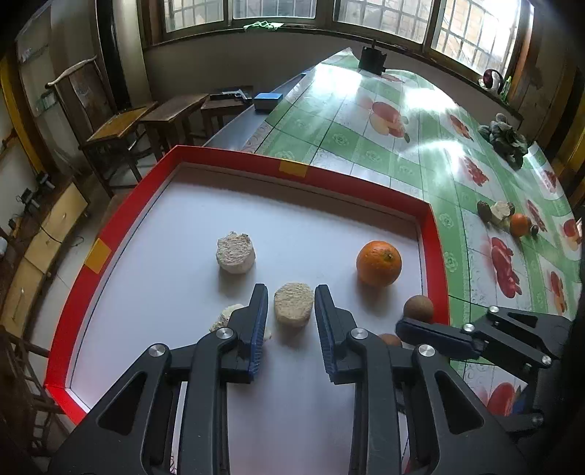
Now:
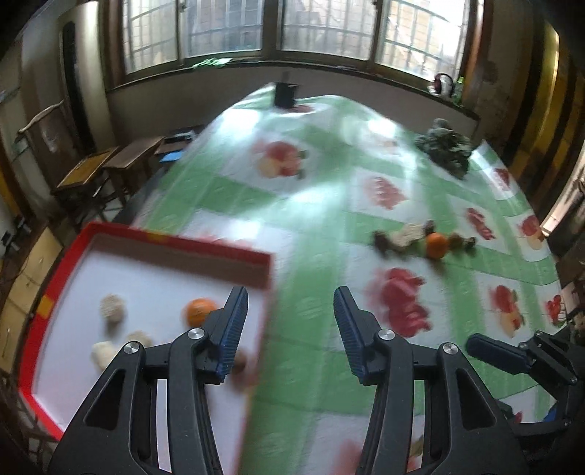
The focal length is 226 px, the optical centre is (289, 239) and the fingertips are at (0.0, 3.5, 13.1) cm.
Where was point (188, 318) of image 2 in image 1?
[369, 262]
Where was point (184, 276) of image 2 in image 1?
[327, 217]
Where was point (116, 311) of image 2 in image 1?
[246, 258]
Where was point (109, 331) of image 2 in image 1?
[227, 286]
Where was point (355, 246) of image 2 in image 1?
[467, 212]
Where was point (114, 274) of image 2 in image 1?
[217, 210]
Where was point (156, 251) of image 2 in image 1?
[277, 186]
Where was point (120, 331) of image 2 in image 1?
[245, 286]
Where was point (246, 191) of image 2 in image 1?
[364, 142]
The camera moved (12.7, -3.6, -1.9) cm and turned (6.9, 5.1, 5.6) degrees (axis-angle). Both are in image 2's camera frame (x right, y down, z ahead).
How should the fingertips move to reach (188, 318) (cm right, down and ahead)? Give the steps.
Match in image 1: (369, 262)
Lens distortion: too large to triangulate
Depth ≈ 16.3 cm
Right of the camera ≈ -8.2 cm
Down from the camera ≈ 6.5 cm
From the fingertips = (right, down, depth) - fingertips = (-8.2, 6.5, 16.3) - (0.0, 3.5, 13.1) = (-8.2, 3.0, 3.2) cm
Between the fingers? no
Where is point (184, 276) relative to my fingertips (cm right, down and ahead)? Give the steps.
Match in image 1: (327, 217)
Lens distortion: too large to triangulate
Depth ≈ 21.6 cm
Right of the camera ≈ -11.0 cm
Down from the camera ≈ 3.9 cm
From the fingertips = (right, down, depth) - fingertips = (-11.0, 3.9, 21.6) - (0.0, 3.5, 13.1) = (-11.0, 0.4, 8.5) cm
Between the fingers? no
